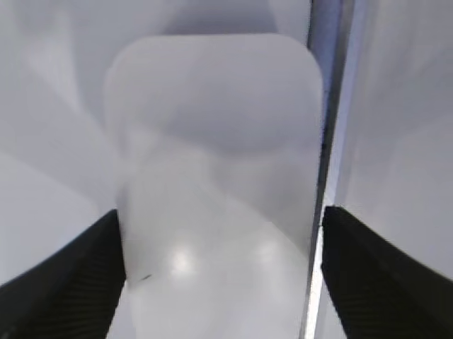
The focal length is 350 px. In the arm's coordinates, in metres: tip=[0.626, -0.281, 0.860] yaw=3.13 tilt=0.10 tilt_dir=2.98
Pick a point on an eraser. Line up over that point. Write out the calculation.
Eraser: at (216, 177)
Spot straight below the gripper: (224, 229)
Offset right in the image ≈ -0.002 m
Offset up in the image ≈ 0.020 m
Image right, in the arm's axes = (cos(yaw), sin(yaw)) = (cos(3.13), sin(3.13)) = (-1.000, 0.012)
Image up, in the arm's axes = (-sin(yaw), cos(yaw)) = (-0.012, -1.000)
Move = offset right * image right + offset up * image up = -0.002 * (-1.000, 0.012) + 0.020 * (-0.012, -1.000) = (0.002, -0.020) m
New position = tip + move = (0.626, -0.281) + (0.002, -0.020) = (0.628, -0.301) m
Length of the move = sqrt(0.002^2 + (-0.020)^2) = 0.02010 m
Already lined up (within 0.02 m)? 0.02010 >= 0.02, so no
